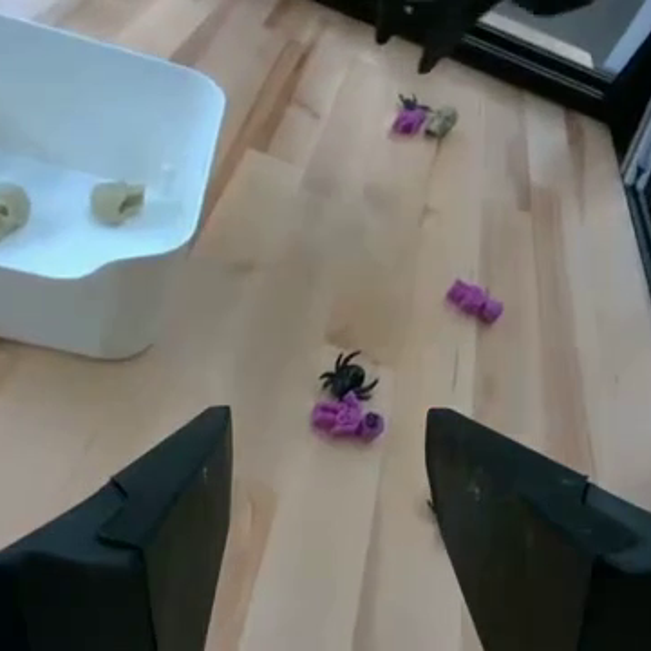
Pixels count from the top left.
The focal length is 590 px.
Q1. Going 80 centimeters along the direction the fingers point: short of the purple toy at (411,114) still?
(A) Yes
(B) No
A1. B

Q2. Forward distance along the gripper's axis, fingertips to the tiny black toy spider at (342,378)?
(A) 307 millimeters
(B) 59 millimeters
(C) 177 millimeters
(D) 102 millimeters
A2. C

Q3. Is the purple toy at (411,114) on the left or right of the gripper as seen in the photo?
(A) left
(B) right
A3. B

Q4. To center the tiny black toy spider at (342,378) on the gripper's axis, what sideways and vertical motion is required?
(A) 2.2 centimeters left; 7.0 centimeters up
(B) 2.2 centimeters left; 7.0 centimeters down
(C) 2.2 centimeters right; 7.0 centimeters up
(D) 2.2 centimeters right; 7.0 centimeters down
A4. D

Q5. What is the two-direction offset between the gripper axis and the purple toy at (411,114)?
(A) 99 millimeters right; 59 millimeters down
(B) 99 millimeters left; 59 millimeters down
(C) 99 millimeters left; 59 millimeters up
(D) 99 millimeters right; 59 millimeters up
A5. D

